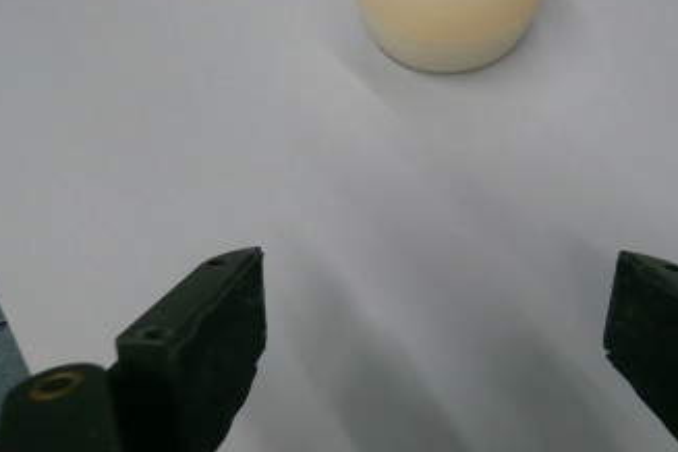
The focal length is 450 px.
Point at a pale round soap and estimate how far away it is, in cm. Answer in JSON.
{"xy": [444, 30], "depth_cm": 14.1}
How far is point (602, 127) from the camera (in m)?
0.145
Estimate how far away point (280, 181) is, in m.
0.145
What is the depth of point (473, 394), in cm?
11.8
